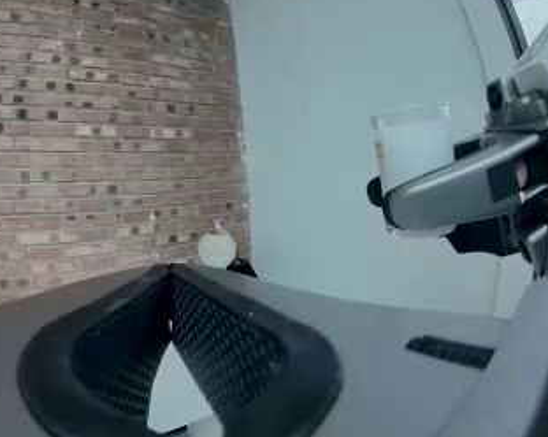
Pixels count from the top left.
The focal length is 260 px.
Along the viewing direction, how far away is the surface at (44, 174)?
27.4 inches
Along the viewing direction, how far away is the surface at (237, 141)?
52.6 inches
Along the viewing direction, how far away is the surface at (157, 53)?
37.5 inches
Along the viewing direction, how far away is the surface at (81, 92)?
29.2 inches
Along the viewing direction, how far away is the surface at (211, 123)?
47.6 inches
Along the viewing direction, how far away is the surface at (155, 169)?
40.1 inches
